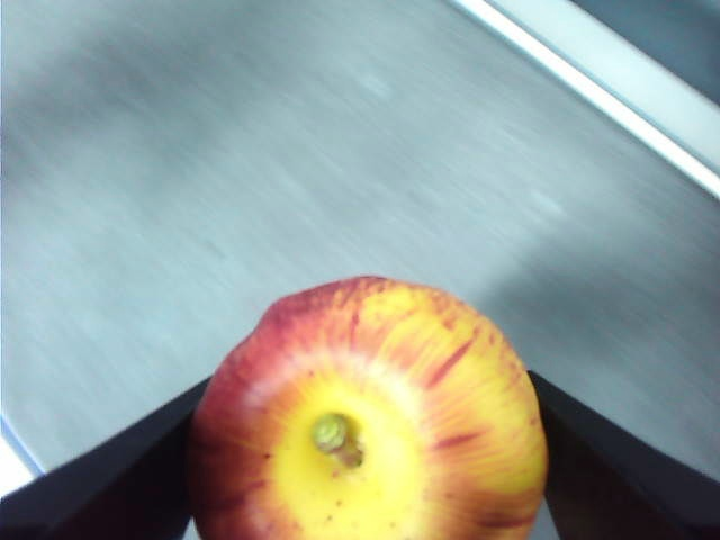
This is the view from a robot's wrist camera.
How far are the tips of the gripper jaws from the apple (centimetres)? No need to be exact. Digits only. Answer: 4
